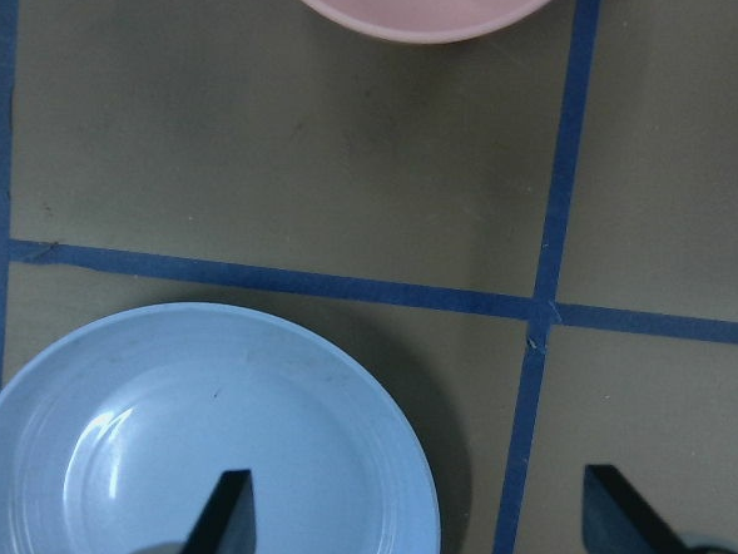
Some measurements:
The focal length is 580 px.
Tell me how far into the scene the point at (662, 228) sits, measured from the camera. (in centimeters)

25.1 cm

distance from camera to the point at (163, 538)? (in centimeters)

26.5 cm

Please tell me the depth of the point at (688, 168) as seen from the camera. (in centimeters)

24.7 cm

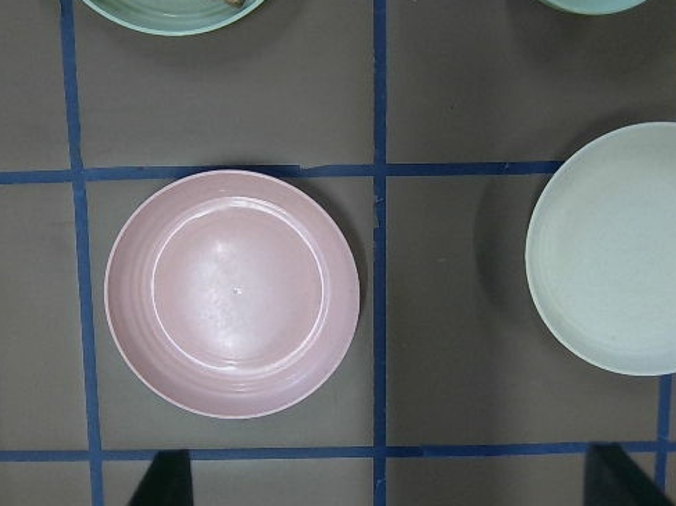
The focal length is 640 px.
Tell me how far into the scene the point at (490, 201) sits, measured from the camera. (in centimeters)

52.3 cm

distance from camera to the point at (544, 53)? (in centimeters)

50.3 cm

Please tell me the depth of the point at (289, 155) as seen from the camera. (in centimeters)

51.8 cm

